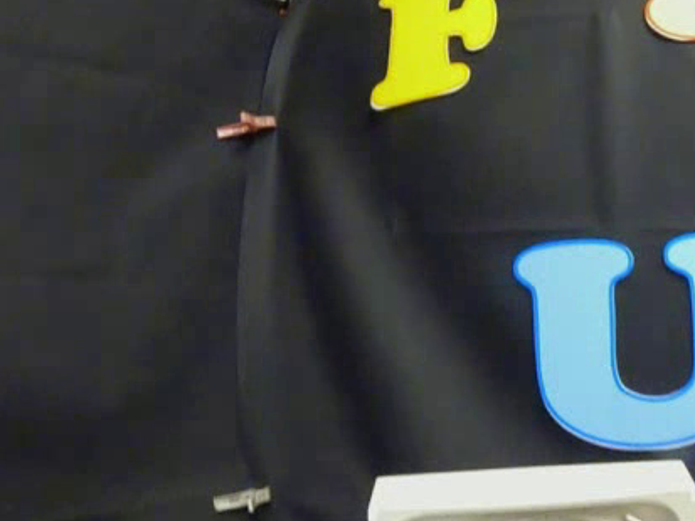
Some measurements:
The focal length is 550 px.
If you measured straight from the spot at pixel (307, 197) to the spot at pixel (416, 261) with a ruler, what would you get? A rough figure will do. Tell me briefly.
254 millimeters
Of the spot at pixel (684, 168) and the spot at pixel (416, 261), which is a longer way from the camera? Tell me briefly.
The spot at pixel (416, 261) lies farther out.
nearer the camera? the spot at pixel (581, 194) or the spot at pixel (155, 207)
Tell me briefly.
The spot at pixel (581, 194) is closer to the camera.
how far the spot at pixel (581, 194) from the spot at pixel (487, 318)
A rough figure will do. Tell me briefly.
Looks like 236 millimeters.
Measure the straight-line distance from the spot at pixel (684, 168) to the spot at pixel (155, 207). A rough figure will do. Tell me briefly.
~798 millimeters
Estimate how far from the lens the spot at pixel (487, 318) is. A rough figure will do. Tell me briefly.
Somewhere near 726 millimeters.
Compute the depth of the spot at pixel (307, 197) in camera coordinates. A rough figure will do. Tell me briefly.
The depth is 943 millimeters.
